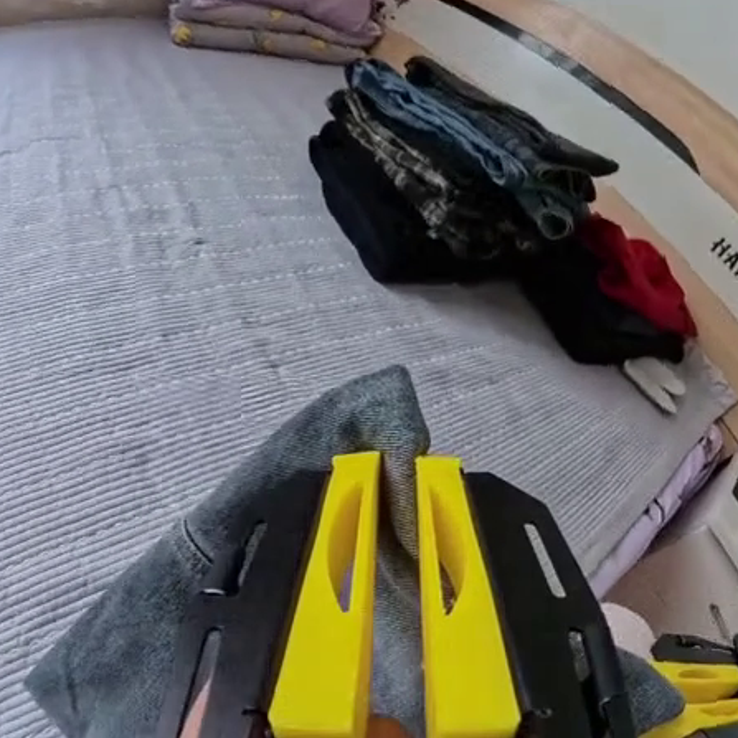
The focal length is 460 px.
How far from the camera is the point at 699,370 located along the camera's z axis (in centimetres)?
98.3

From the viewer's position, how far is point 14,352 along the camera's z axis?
478mm

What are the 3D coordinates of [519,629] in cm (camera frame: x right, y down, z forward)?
(2.6, 4.4, 6.8)

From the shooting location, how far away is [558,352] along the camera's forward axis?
879 millimetres

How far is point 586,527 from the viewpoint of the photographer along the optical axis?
0.614 metres

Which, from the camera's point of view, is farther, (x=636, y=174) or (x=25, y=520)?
(x=636, y=174)

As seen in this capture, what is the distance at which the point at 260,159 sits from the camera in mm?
955

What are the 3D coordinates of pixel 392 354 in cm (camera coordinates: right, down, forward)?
(3.4, -2.3, 69.7)

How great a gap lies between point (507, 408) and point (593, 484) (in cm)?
19.0

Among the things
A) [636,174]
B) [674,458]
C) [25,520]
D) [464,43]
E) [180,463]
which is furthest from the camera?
[464,43]

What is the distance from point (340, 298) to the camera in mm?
742

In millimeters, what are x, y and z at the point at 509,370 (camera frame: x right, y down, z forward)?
(241, -1, 779)

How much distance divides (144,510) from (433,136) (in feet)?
2.267

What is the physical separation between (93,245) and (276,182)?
0.406 metres

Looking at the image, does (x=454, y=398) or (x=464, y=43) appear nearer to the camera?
(x=454, y=398)

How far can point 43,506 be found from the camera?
15.12 inches

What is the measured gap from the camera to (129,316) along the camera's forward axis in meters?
0.576

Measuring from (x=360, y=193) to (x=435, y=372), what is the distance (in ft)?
1.185

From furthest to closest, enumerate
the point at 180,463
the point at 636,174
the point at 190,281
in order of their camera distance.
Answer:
the point at 636,174
the point at 190,281
the point at 180,463

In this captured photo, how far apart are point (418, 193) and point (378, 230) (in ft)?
0.303

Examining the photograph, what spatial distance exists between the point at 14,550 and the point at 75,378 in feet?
0.695

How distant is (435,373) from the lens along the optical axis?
27.68 inches
